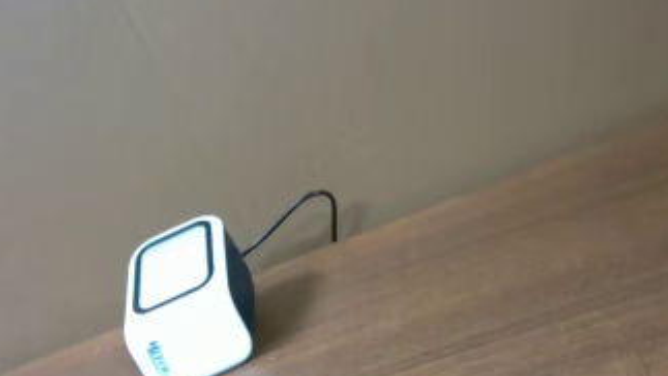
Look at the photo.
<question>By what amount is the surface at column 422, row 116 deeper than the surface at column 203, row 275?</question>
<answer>~8.1 centimeters</answer>
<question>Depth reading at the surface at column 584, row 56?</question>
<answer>~57.9 centimeters</answer>
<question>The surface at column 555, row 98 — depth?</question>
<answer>~59.6 centimeters</answer>
